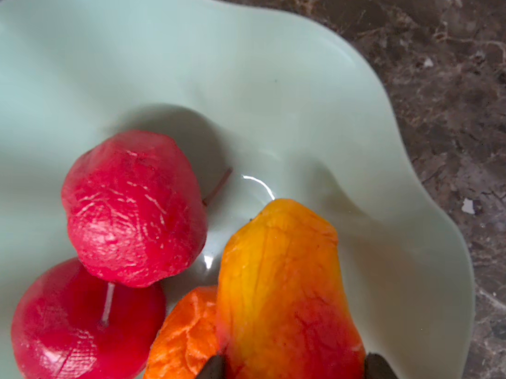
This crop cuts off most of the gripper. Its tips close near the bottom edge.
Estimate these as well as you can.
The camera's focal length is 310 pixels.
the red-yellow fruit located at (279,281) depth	86 millimetres
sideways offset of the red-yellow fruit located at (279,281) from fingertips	left: 4 millimetres
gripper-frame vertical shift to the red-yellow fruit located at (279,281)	up: 28 millimetres
